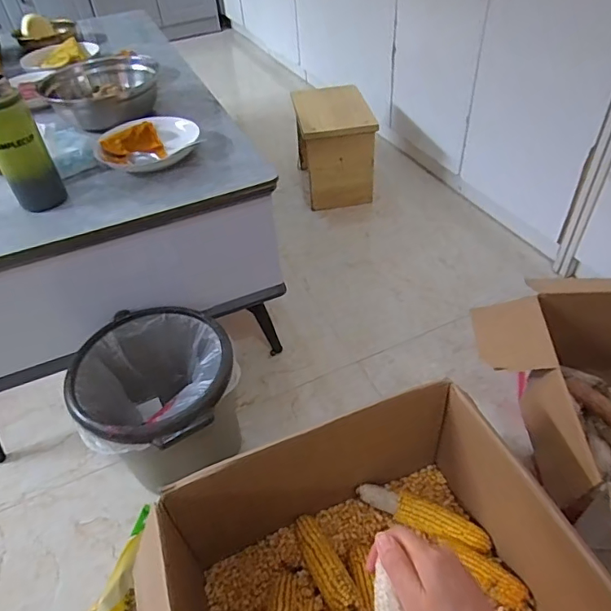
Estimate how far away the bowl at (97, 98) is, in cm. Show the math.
Edges: (48, 103), (157, 64)
Actual span ≈ 24.7 cm
Span in pixels = √((157 − 48)² + (103 − 64)²) = 116 px
Focal length ≈ 490 px
Depth = focal length × actual span ÷ span in pixels = 490 × 24.7 ÷ 116 = 104.3 cm
